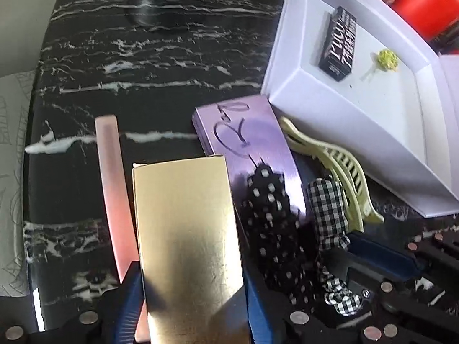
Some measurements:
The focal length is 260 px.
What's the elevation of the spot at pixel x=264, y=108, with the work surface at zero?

About 1.8 centimeters.

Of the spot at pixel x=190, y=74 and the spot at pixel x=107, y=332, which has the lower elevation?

The spot at pixel x=190, y=74.

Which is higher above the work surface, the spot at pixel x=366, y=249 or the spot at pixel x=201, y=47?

The spot at pixel x=366, y=249.

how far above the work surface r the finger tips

About 2.0 centimeters.

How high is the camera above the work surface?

About 15.3 centimeters.

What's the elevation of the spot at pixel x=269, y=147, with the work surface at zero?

About 1.7 centimeters.

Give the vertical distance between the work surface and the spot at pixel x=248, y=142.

About 1.7 centimeters.

